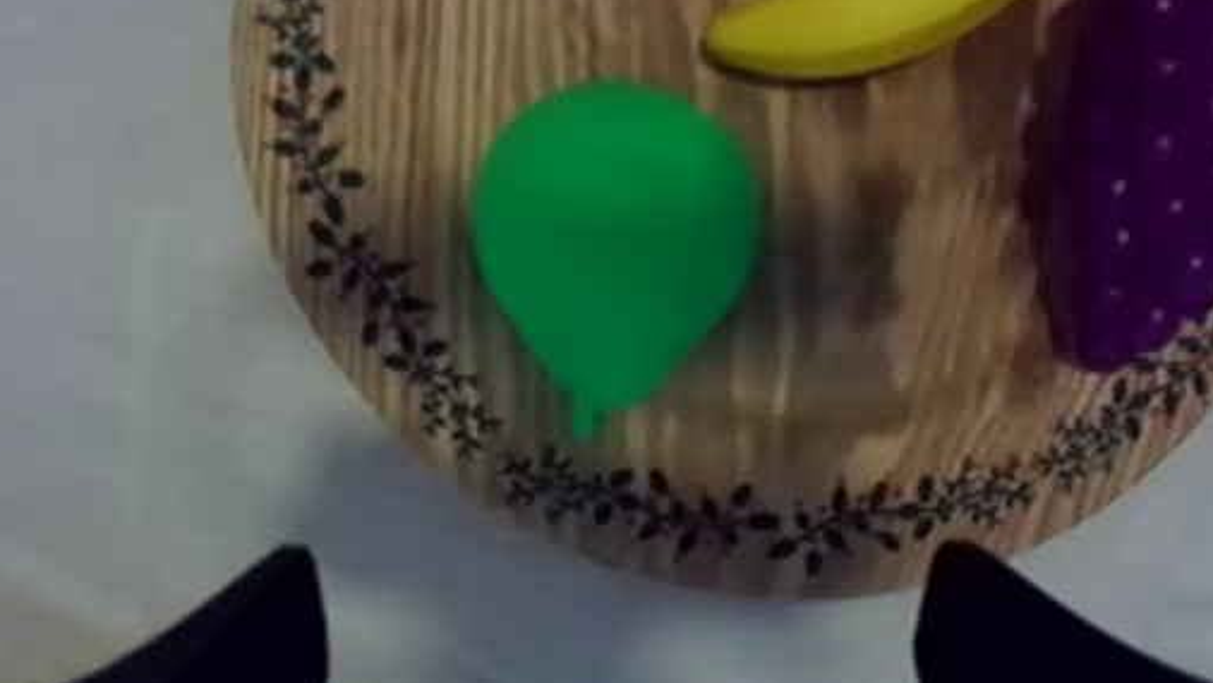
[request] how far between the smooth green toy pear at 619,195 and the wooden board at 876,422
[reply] Around 11.3 centimeters
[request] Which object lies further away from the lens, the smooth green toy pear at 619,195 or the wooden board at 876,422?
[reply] The wooden board
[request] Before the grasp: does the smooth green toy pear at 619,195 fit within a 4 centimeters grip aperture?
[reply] No
